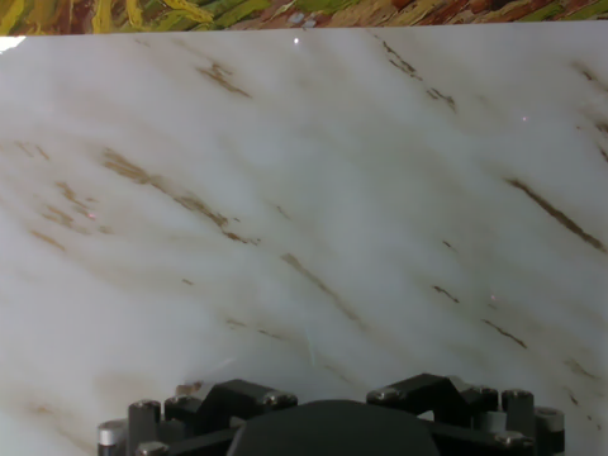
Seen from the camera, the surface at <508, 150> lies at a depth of 42 cm.
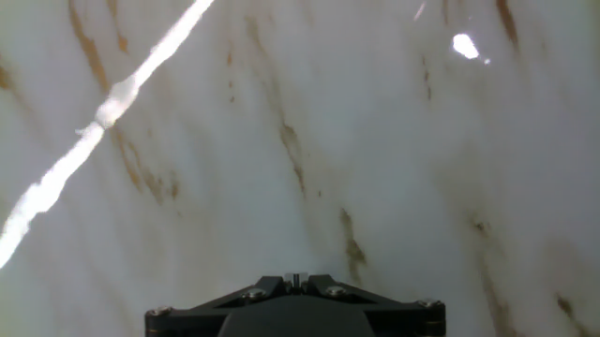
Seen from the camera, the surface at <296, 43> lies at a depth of 28 cm.
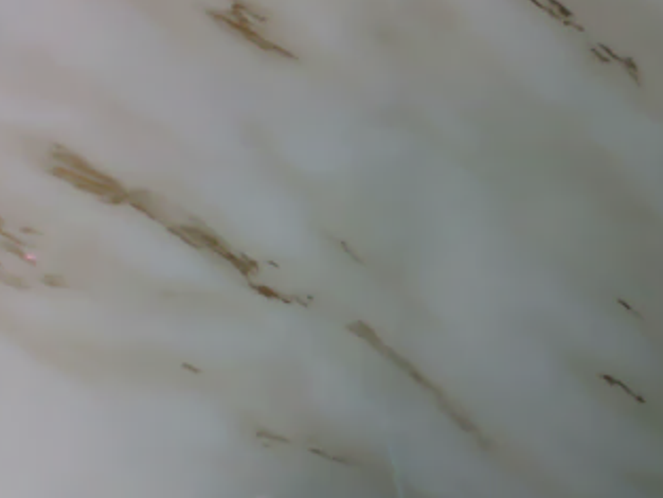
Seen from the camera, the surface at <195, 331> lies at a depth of 43 cm.
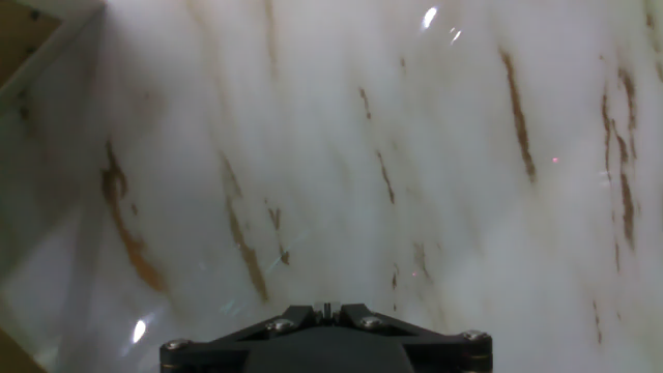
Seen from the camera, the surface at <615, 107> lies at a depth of 31 cm.
